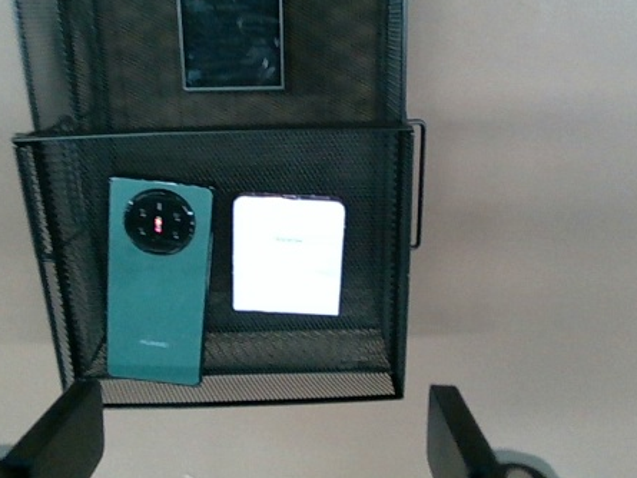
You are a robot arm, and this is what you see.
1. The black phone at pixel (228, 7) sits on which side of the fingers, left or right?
left
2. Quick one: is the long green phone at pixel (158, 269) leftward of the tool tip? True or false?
true
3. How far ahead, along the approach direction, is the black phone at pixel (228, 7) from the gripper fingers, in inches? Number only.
9.5
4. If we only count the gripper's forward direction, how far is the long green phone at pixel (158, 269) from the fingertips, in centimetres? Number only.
21.8
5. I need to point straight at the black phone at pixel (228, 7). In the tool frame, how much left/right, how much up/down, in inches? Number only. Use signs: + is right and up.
-1.6, 6.5
